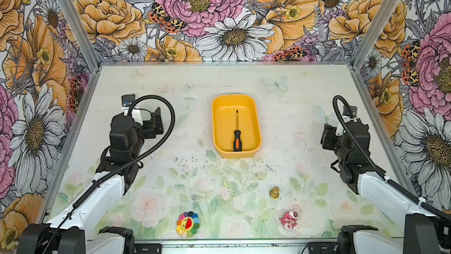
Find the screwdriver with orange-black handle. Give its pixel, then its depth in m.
(237, 146), 0.941 m
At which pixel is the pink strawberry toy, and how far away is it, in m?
(289, 219), 0.778 m
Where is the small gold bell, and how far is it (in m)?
(274, 193), 0.850 m
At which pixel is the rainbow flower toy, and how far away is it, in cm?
(188, 223), 80.1 cm
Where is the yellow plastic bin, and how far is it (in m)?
(225, 105), 1.091 m
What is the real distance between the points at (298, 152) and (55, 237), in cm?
76.4
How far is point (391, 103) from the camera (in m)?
1.049
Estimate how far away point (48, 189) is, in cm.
92.6
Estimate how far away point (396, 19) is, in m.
1.015
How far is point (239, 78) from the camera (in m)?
1.199
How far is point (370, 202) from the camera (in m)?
0.858
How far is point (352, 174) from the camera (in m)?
0.656
